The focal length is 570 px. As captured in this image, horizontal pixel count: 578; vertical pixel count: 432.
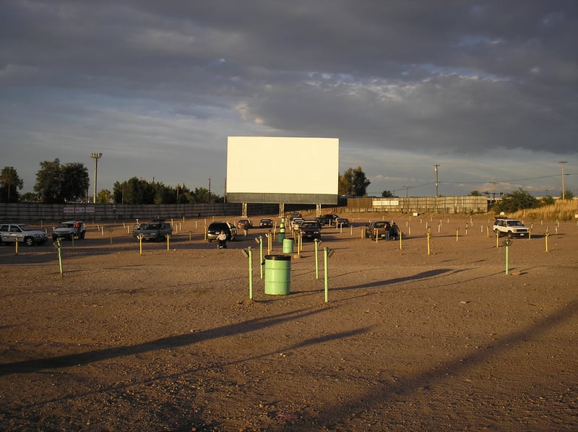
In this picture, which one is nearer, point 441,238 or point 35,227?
point 441,238

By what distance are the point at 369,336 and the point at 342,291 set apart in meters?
5.33

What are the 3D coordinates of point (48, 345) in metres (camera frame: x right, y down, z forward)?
(-4.06, 2.19, 9.55)

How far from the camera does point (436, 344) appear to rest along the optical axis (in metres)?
9.70

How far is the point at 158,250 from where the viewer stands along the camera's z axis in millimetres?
32406

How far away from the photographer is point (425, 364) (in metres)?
8.38

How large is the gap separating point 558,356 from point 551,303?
544 cm

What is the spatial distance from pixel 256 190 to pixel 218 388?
6745 centimetres

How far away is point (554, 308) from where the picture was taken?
519 inches

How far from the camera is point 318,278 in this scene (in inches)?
728

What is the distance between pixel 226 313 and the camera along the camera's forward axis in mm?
12406

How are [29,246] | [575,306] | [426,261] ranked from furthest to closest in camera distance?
1. [29,246]
2. [426,261]
3. [575,306]

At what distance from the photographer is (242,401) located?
6656mm

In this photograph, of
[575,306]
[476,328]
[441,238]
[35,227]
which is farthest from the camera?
[35,227]

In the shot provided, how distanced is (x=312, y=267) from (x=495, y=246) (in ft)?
56.2

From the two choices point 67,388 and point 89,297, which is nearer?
point 67,388

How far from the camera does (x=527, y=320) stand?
38.8 ft

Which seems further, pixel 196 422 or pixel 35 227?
pixel 35 227

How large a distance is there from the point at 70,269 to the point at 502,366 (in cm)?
1734

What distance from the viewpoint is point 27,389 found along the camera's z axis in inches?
276

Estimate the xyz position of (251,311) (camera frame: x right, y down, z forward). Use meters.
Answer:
(-0.83, 2.13, 12.62)

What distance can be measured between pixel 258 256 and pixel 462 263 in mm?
9738

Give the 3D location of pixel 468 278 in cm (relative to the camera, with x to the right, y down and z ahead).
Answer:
(592, 206, 1867)
